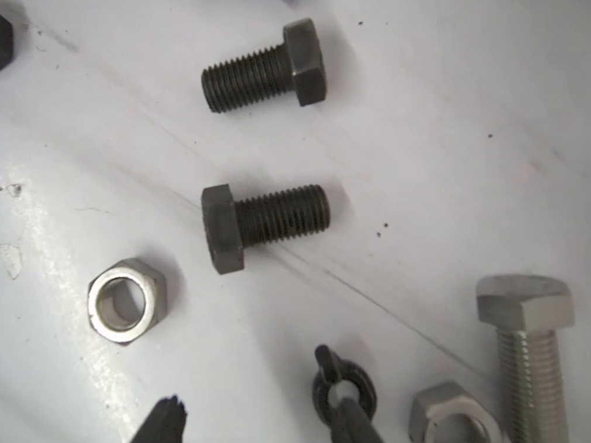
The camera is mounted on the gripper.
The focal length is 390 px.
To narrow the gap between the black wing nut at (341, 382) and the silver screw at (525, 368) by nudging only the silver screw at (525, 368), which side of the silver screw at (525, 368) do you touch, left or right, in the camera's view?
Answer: right
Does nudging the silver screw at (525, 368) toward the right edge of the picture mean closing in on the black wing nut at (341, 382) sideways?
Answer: no
